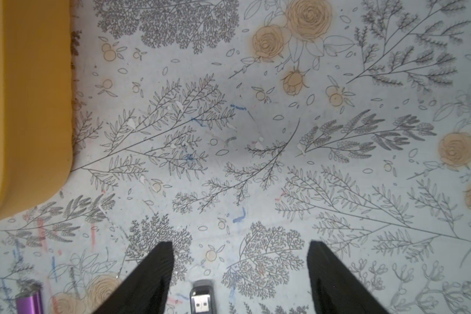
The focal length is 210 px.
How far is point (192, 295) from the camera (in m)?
0.173
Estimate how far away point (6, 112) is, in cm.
12.0
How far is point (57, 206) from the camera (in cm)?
18.5
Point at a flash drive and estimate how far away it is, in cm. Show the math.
Pixel: (203, 307)
Edges: (190, 301), (213, 299)
Apparent size = √((213 − 190)² + (301 − 299)²) = 23 px
True size ≈ 2.0 cm
Depth = focal length × true size / apparent size = 210 × 2.0 / 23 = 18.3 cm
